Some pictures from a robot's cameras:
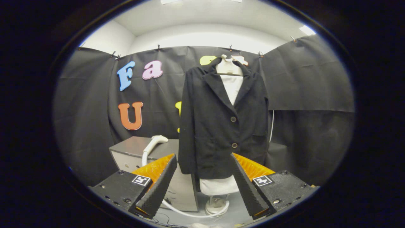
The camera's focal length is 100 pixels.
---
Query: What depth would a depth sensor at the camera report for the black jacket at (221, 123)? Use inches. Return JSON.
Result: {"result_in": 16.1}
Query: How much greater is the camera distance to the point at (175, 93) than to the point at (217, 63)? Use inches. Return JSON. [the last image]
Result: {"result_in": 15.1}
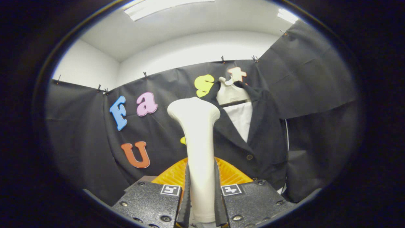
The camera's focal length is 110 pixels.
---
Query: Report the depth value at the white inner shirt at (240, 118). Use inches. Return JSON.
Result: {"result_in": 14.2}
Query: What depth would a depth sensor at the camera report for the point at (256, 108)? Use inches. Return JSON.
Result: {"result_in": 13.9}
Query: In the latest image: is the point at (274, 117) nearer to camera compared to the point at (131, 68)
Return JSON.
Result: {"result": true}
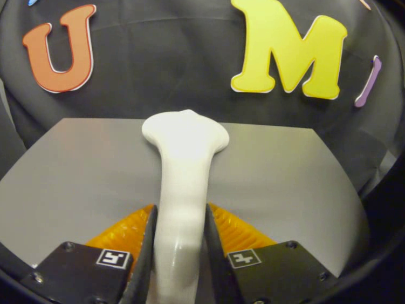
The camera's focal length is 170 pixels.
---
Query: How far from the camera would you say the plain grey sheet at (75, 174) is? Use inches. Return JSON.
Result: {"result_in": 6.3}
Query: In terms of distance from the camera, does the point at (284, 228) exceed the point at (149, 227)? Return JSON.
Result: {"result": true}
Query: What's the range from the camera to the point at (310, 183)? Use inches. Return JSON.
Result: {"result_in": 7.1}
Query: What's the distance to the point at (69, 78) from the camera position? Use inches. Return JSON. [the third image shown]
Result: {"result_in": 12.6}
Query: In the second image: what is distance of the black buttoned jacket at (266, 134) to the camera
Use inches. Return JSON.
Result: {"result_in": 13.0}
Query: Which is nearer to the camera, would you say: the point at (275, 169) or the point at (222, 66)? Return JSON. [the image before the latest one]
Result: {"result": "point at (275, 169)"}
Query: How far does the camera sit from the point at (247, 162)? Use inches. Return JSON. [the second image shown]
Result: {"result_in": 11.8}
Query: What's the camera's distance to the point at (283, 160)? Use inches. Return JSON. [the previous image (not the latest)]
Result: {"result_in": 11.4}
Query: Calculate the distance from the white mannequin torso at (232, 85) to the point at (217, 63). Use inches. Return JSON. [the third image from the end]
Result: {"result_in": 6.7}
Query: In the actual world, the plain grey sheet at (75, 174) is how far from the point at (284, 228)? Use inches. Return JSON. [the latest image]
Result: {"result_in": 9.1}
